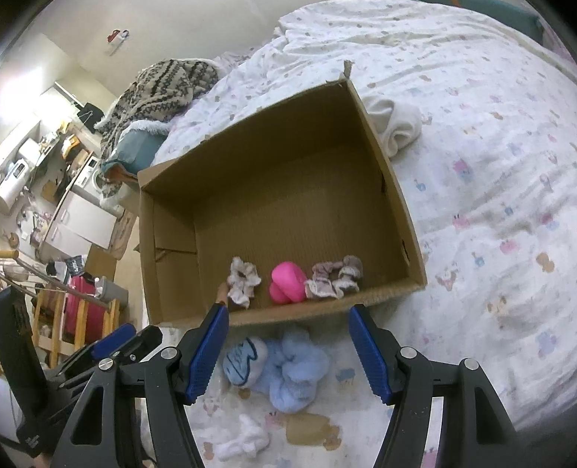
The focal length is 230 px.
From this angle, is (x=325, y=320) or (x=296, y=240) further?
(x=296, y=240)

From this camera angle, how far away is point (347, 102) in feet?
0.627

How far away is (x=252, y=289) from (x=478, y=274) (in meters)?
0.253

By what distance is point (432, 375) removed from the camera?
0.057m

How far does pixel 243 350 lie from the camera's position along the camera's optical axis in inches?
7.45

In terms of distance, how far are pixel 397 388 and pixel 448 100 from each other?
41.5 centimetres

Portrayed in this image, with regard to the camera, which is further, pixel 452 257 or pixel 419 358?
pixel 452 257

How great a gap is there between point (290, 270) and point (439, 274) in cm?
15.0

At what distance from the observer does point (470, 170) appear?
0.208 m

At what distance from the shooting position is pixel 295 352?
18.5 cm

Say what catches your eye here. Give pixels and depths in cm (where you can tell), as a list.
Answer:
- pink squishy toy (287, 282): 22.2 cm
- mauve scrunchie (335, 278)
- white scrunchie (242, 280): 27.4 cm
- white printed quilt (496, 178)
- open cardboard box (399, 223)
- light blue plush (287, 368): 18.1 cm

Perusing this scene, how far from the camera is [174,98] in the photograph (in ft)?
2.130

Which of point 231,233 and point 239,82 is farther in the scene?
point 239,82

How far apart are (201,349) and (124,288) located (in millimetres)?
1996

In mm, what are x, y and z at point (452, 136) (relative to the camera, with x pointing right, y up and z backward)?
(224, 141, -235)

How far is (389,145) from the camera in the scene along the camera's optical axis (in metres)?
0.256

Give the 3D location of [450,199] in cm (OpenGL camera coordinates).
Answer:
(18.9, 4.5, -21.8)

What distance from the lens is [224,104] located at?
674mm
